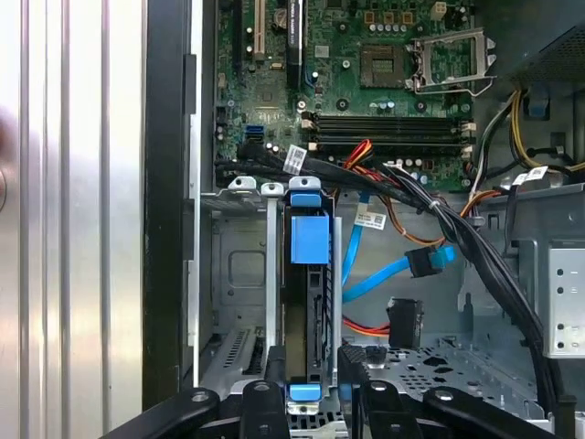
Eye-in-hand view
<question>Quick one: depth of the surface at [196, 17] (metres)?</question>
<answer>Close to 0.191 m.</answer>
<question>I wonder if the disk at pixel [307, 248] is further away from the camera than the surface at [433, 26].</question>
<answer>No</answer>
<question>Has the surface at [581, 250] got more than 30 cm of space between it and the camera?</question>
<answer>No</answer>
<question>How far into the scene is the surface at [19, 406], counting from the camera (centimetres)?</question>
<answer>35.2 cm or so.</answer>
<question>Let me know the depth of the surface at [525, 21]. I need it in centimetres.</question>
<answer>The surface at [525, 21] sits about 28.1 cm away.</answer>
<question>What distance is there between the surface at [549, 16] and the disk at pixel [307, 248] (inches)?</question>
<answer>approx 9.6 in</answer>
